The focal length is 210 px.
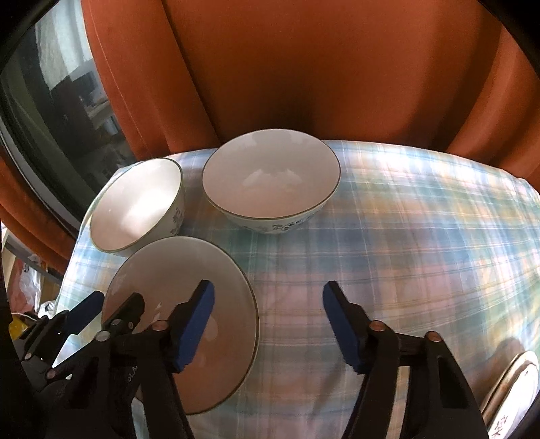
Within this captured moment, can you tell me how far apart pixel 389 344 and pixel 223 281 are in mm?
103

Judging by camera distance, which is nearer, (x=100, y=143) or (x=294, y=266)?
(x=294, y=266)

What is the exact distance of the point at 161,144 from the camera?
31.9cm

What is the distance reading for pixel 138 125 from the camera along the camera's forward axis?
288 millimetres

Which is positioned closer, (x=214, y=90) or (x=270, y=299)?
(x=270, y=299)

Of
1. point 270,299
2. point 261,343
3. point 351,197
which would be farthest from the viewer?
point 351,197

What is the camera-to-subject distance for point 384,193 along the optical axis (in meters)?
0.237

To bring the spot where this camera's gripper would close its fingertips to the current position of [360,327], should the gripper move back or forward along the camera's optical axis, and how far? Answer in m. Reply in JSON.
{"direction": "back", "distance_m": 0.055}

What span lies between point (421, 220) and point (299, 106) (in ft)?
0.744

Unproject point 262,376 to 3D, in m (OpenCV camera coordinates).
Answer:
(-0.005, 0.122, 0.146)

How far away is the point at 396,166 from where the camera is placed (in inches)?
10.18

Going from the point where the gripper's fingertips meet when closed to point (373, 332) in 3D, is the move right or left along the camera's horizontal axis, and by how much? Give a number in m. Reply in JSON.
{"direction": "right", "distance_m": 0.042}

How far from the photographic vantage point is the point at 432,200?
0.734ft

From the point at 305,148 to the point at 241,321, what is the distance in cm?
17.2

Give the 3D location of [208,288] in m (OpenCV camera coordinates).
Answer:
(-0.032, 0.030, 0.106)

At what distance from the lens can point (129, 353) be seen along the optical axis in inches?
2.44

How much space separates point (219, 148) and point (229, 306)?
0.153 m

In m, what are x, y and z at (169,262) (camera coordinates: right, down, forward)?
(-0.075, 0.024, 0.146)

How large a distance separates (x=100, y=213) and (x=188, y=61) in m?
0.214

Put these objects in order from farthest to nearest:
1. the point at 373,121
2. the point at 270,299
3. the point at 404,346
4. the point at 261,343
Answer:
the point at 373,121
the point at 270,299
the point at 261,343
the point at 404,346

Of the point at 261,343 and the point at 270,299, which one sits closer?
the point at 261,343

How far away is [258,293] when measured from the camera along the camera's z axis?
0.614 ft

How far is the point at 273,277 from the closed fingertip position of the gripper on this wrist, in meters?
0.066

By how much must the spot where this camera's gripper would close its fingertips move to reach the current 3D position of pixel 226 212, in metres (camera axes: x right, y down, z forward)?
(-0.033, -0.051, 0.025)

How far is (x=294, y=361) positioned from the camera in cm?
15.1

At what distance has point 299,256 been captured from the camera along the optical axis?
20.4 cm

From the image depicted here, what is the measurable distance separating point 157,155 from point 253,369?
386 millimetres
